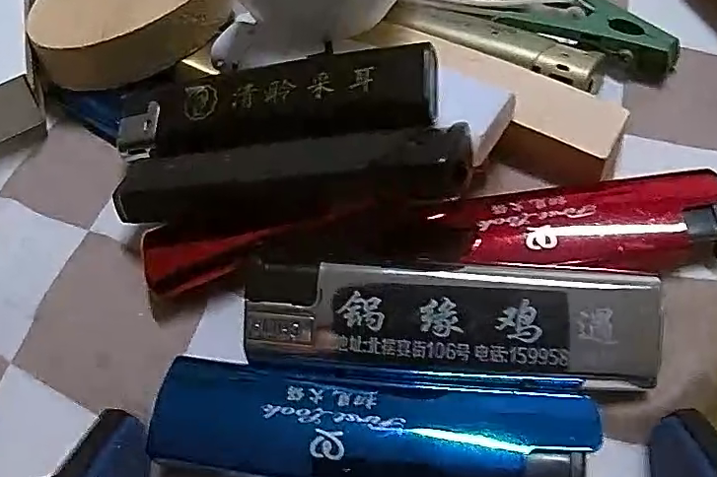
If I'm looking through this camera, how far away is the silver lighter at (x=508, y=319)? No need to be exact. I'd say 4 in.
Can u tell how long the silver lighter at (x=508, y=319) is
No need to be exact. Looks like 3 in.
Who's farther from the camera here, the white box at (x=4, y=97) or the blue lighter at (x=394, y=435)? the white box
